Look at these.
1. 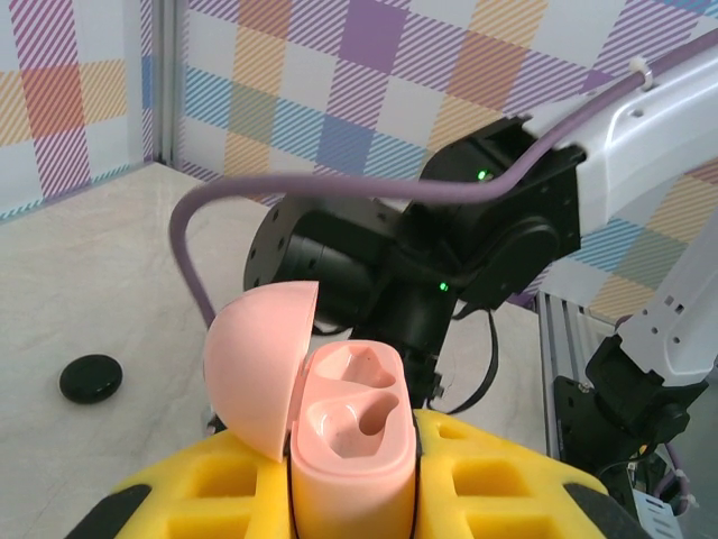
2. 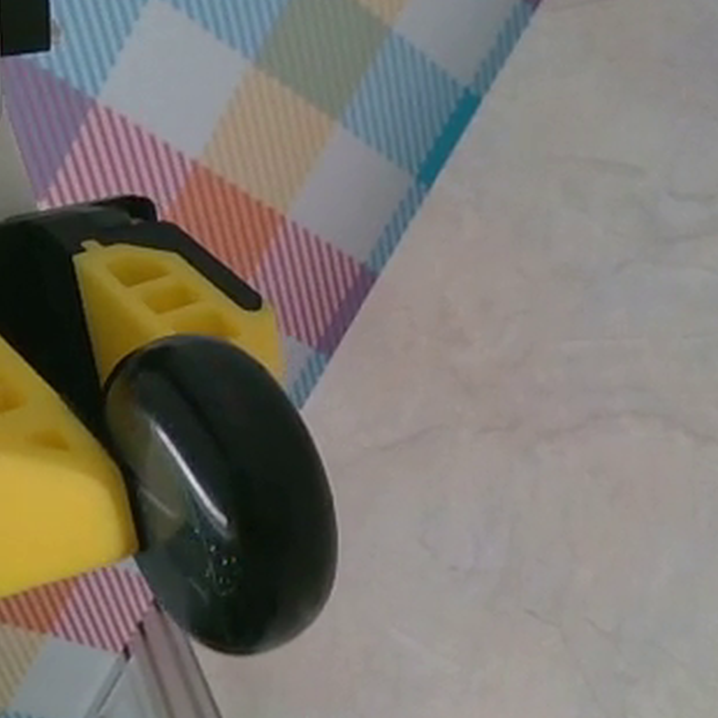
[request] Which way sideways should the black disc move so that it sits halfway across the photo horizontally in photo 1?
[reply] right
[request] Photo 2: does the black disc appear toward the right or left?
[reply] left
